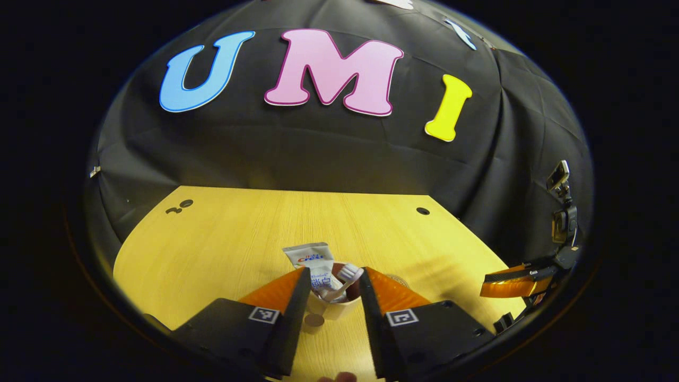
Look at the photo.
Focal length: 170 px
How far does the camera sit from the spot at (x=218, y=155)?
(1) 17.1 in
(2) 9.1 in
1

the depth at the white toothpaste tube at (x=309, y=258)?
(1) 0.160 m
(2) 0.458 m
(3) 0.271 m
1

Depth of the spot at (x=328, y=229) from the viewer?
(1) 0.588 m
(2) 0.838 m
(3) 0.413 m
3

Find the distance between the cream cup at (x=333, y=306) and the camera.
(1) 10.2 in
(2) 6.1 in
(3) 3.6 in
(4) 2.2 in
2

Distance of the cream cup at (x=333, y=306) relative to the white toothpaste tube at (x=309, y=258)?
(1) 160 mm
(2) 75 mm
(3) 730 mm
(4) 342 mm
2

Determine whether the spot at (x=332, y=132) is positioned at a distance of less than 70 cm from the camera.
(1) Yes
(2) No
1

